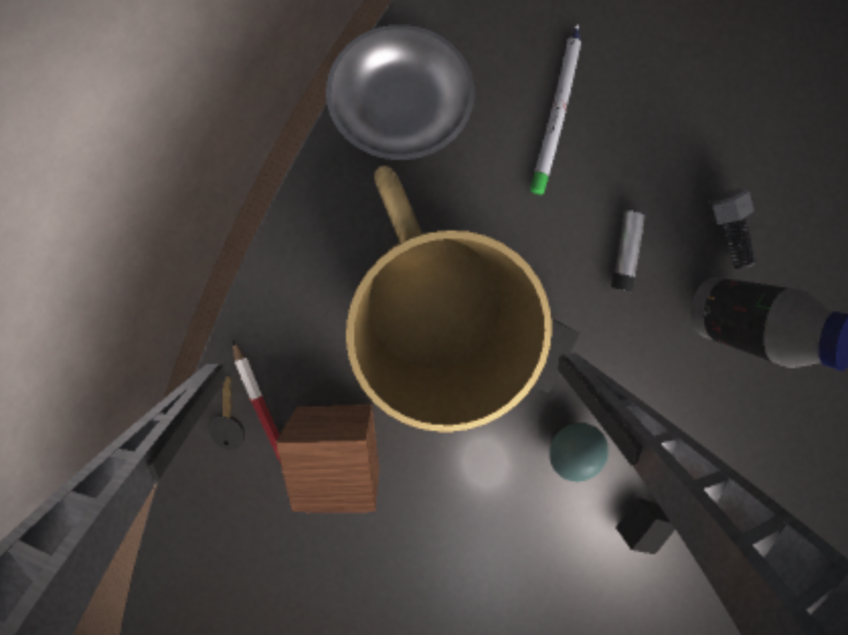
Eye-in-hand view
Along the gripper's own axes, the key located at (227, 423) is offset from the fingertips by 110 mm to the left, 111 mm down and 122 mm forward.
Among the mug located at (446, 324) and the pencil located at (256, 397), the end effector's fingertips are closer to the mug.
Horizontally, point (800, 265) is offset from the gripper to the right.
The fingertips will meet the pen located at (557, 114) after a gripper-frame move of 103 mm to the right, 88 mm up and 144 mm forward.
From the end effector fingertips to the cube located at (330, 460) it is 127 mm.
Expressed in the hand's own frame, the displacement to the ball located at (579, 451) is 114 mm to the right, 108 mm down and 82 mm forward.
